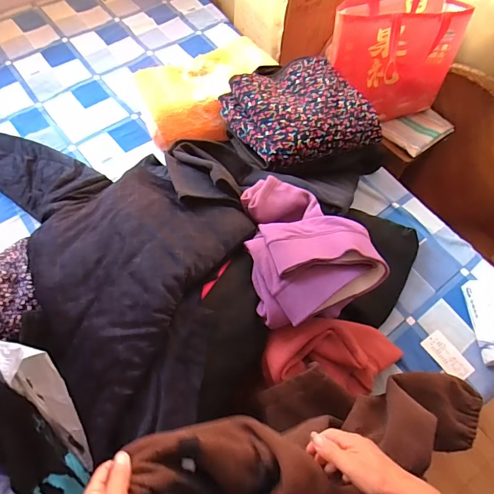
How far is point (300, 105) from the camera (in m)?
0.916
